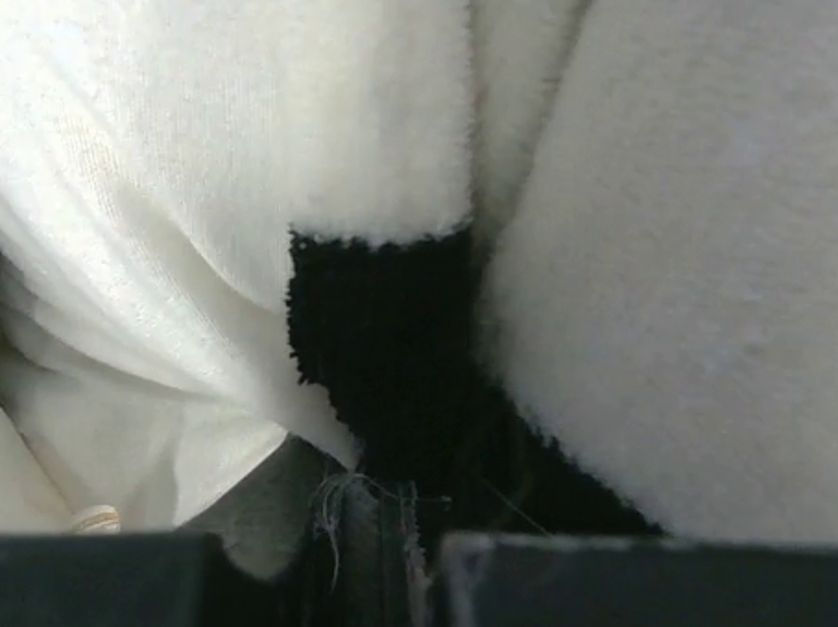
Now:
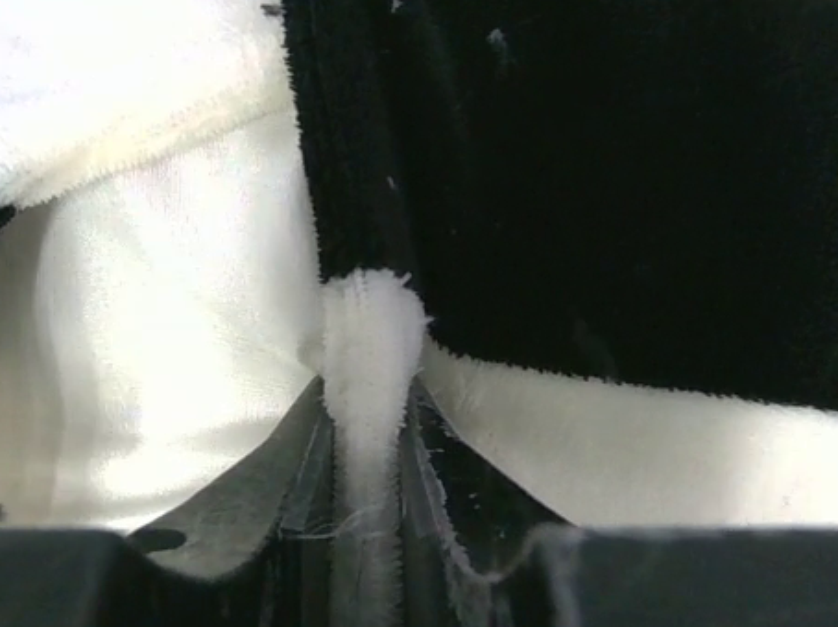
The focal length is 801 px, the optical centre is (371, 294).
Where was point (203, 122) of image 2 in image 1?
hidden
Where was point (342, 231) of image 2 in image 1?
moved
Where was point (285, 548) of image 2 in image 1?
on the gripper
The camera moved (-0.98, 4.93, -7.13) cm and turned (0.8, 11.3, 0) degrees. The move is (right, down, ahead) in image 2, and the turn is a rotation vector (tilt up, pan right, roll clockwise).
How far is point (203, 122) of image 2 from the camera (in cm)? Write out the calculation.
Same point in image 1: hidden, so can't triangulate
Depth by eye ≈ 12.7 cm
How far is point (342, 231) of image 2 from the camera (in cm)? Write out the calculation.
Same point in image 1: it moved, so can't triangulate
Depth by eye ≈ 11.5 cm
